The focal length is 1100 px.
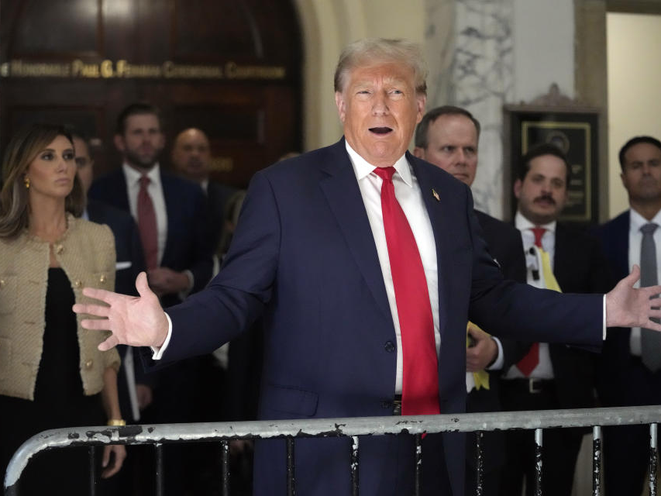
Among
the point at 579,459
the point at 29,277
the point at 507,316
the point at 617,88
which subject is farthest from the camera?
the point at 617,88

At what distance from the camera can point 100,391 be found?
13.9 ft

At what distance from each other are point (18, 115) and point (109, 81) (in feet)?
2.16

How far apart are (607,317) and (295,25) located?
529 cm

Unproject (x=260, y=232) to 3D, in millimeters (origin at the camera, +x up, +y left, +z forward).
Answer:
(43, 189, 2967)

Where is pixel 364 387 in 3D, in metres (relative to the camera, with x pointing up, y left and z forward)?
(-0.37, -0.09, 2.89)

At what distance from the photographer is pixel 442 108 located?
4404 mm

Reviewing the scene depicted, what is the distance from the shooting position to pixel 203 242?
594 centimetres

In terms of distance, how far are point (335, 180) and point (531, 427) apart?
897mm

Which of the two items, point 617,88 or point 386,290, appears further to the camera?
point 617,88

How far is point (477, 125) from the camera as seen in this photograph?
4.45 metres

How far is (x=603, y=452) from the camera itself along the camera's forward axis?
5.29m

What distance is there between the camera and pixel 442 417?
2.53 meters

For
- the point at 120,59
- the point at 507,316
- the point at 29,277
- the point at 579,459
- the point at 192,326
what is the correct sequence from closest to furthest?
the point at 192,326, the point at 507,316, the point at 29,277, the point at 579,459, the point at 120,59

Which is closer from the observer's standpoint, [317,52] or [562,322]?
[562,322]

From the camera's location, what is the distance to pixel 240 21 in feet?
25.8

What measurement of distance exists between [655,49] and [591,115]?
5.39m

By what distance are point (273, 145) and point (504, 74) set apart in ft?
7.37

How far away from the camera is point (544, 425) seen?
2.59m

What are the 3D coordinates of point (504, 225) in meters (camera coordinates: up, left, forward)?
(0.09, -0.67, 4.22)

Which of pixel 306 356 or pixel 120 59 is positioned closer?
pixel 306 356

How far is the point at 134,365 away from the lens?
517cm

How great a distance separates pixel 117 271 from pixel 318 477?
6.93ft
